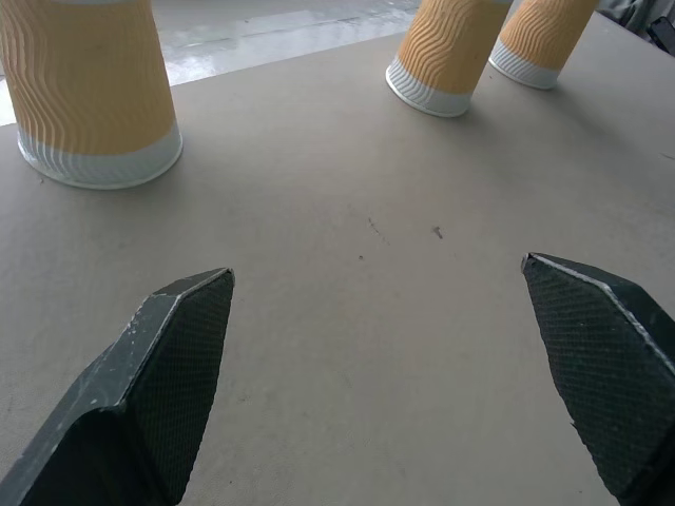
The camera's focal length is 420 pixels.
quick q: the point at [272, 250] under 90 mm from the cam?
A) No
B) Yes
A
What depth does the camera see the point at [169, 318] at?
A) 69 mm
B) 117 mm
A
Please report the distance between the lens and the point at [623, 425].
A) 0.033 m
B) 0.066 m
B
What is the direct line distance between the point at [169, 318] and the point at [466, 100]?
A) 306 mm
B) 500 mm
A
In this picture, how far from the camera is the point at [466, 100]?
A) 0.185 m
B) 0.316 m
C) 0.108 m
B
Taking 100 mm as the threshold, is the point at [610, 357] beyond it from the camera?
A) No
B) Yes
A
